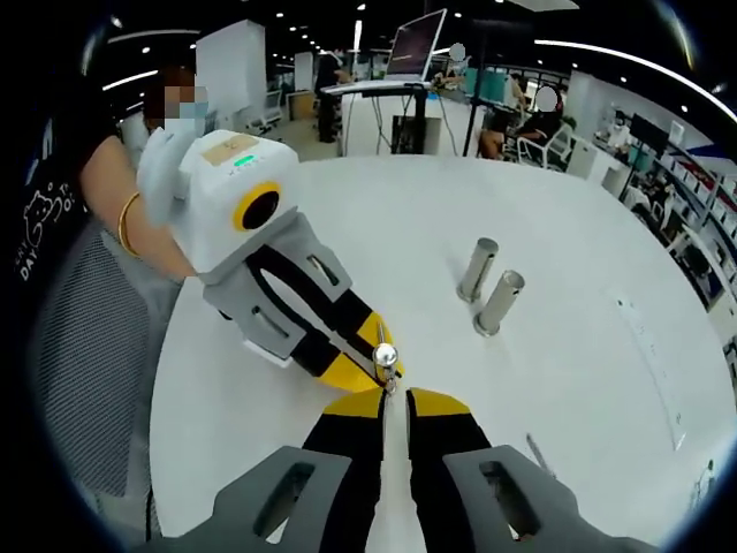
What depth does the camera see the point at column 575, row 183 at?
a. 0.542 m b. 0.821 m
a. 0.542 m
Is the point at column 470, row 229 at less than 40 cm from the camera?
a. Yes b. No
a. Yes
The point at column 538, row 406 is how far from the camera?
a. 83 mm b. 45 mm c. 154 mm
c. 154 mm
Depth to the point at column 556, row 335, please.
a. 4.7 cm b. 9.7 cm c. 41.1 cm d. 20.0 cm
d. 20.0 cm
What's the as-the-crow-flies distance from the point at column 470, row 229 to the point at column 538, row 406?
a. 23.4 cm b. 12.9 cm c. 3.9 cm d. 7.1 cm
a. 23.4 cm
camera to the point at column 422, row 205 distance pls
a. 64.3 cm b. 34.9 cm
b. 34.9 cm
